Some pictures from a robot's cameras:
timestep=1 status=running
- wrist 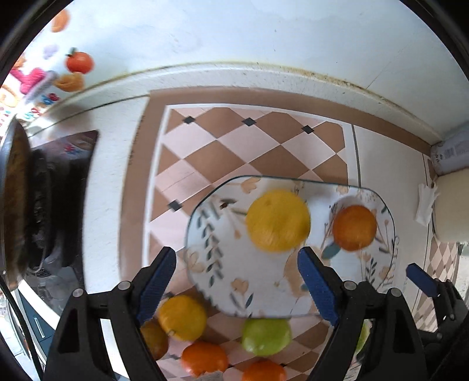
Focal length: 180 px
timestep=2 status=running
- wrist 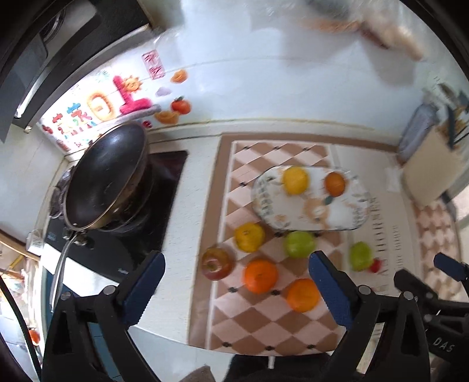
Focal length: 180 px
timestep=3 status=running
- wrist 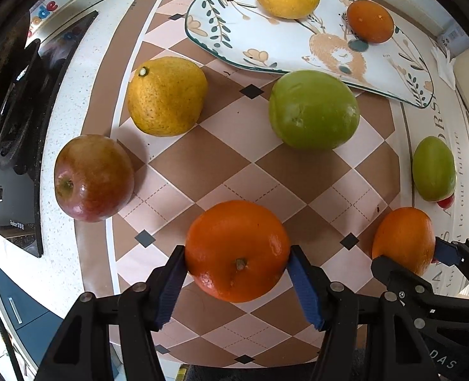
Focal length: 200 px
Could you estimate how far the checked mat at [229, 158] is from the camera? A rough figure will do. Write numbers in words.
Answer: fourteen centimetres
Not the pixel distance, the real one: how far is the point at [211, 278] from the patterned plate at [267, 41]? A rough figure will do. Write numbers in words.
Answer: nineteen centimetres
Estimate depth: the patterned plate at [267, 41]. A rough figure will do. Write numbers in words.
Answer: fourteen centimetres
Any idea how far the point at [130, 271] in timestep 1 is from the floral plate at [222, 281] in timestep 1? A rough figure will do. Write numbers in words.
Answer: thirteen centimetres
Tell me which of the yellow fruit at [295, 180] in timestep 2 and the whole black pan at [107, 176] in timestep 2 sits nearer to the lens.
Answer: the yellow fruit
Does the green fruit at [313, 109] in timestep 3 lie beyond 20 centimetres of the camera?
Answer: no
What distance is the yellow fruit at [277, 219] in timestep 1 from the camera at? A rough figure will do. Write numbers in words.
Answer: fifteen centimetres
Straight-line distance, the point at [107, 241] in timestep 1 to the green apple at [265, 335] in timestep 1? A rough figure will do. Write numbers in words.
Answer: twenty-four centimetres
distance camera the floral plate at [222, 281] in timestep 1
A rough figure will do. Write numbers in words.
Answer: nineteen centimetres
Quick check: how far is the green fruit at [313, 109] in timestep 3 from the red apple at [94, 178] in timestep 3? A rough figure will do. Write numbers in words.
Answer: thirteen centimetres
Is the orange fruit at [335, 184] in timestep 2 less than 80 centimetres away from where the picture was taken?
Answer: yes
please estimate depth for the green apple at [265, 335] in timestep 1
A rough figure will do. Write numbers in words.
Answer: fifteen centimetres
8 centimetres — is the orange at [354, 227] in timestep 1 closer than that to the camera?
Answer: no
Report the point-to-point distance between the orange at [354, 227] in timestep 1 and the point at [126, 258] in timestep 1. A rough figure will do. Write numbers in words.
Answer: twenty-eight centimetres
